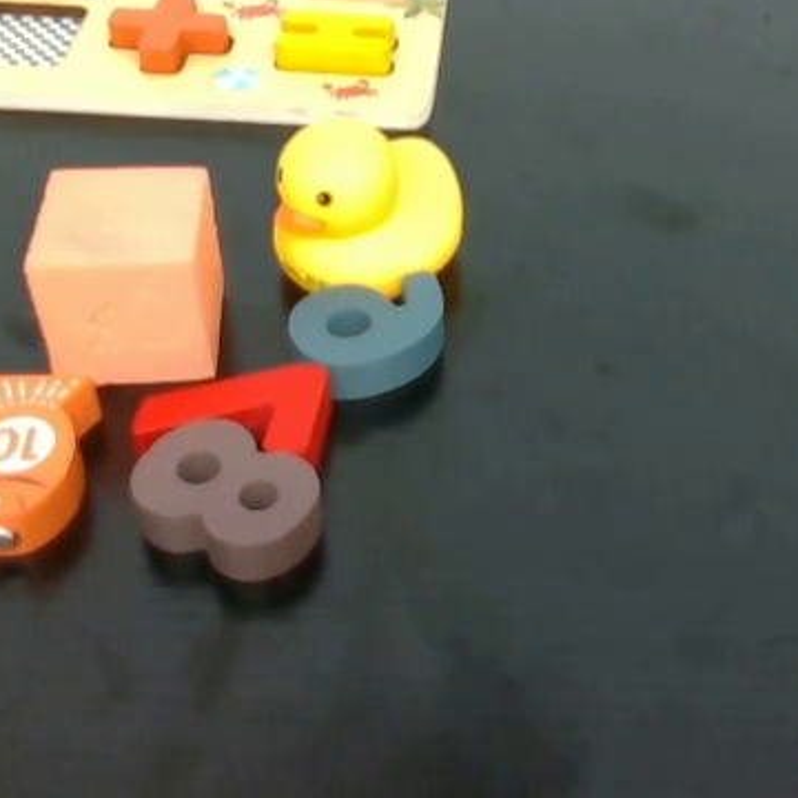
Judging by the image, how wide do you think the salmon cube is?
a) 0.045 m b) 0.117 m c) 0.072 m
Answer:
a) 0.045 m
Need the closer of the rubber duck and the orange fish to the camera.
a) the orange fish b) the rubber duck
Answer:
a) the orange fish
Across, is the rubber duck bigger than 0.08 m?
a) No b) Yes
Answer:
a) No
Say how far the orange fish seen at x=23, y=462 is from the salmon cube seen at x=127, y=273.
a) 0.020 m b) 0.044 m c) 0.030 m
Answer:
b) 0.044 m
